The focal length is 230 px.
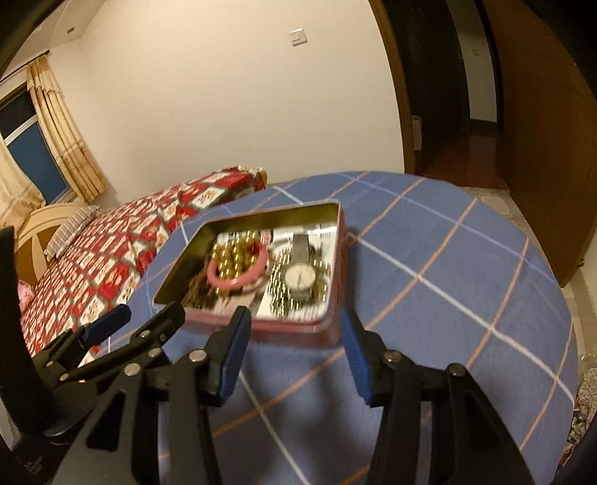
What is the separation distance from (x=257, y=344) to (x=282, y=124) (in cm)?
137.2

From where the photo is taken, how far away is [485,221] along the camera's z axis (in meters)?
0.194

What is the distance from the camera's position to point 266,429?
0.138 meters

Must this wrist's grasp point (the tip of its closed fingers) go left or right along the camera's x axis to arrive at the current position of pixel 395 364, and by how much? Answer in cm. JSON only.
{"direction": "right", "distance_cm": 3.5}

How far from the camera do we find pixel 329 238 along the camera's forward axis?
0.266m

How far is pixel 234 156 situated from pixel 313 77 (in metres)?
0.803

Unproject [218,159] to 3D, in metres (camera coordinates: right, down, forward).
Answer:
(-0.555, -0.722, 1.571)

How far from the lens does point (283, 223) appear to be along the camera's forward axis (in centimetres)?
28.9

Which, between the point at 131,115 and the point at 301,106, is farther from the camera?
the point at 131,115

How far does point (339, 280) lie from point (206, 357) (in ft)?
0.439

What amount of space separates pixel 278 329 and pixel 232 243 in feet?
0.460

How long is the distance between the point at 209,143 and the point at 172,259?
146.7 centimetres

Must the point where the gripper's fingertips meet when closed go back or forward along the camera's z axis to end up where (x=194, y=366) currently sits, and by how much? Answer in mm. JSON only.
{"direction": "back", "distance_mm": 62}

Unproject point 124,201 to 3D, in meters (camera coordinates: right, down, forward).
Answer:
(-1.740, -0.553, 1.864)

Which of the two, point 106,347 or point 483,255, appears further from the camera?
point 106,347

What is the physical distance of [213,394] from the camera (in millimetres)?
59

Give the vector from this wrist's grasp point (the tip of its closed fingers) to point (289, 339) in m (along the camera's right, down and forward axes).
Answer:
(-0.003, 0.030, 0.043)

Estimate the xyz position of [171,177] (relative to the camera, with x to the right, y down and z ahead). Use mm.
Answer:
(-1115, -723, 1829)

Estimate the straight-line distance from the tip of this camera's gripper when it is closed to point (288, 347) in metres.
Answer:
0.073

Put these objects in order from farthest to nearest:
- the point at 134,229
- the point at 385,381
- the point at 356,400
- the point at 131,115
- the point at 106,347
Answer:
the point at 131,115 → the point at 134,229 → the point at 106,347 → the point at 356,400 → the point at 385,381

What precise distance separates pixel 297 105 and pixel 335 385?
1.378 meters

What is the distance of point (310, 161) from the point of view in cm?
138.4

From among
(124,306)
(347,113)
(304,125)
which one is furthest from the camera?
(304,125)

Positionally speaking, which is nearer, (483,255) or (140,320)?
(483,255)

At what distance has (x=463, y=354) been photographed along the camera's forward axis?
0.126 meters

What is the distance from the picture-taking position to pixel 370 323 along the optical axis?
18.0 centimetres

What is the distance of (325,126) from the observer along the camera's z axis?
1.184 metres
